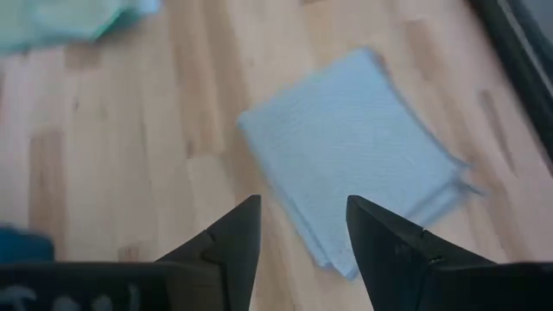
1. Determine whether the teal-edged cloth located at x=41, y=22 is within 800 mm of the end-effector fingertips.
Yes.
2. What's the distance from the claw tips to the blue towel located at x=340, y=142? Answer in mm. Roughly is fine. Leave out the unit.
223
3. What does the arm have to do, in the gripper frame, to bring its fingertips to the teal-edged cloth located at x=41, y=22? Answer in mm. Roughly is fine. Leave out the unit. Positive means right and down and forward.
[-306, -92, 286]
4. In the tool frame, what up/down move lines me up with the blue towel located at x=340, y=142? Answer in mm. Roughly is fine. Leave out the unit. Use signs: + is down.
41
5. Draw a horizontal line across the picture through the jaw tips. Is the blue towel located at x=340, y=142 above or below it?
Above.
